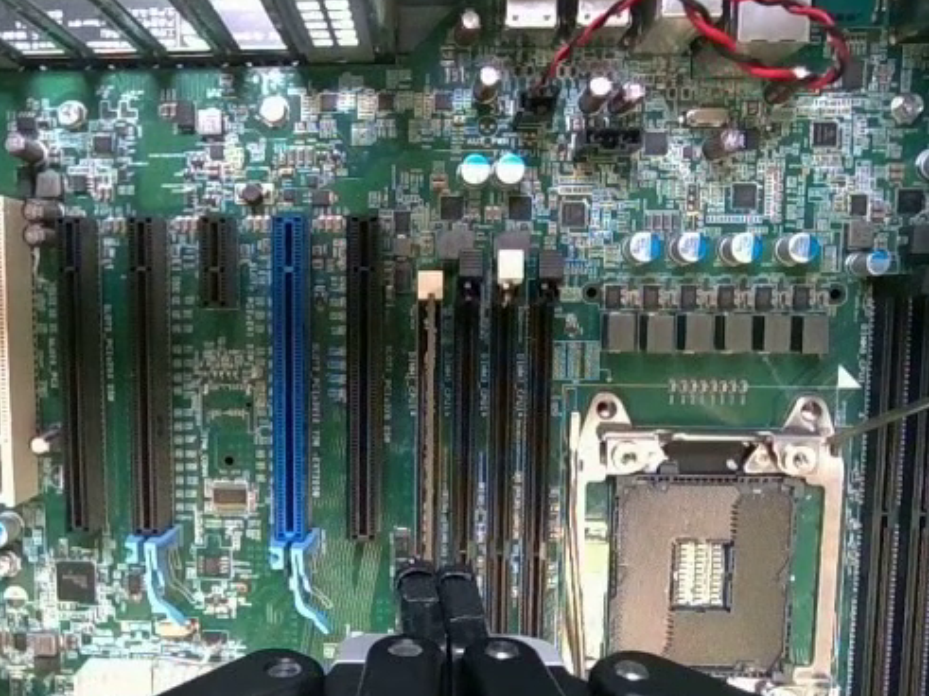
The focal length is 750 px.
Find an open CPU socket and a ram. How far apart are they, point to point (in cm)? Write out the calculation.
Open CPU socket: pixel (708, 549), depth ≈ 20.9 cm
Ram: pixel (430, 458), depth ≈ 21.2 cm
Offset in the image plane ≈ 8.3 cm
Depth offset = 21.2 - 20.9 = 0.3 cm
Straight-line distance = √(offset in the image plane² + depth offset²) = √(8.3² + 0.3²) = 8.3 cm
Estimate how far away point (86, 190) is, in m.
0.212
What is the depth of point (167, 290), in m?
0.213
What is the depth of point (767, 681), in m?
0.211
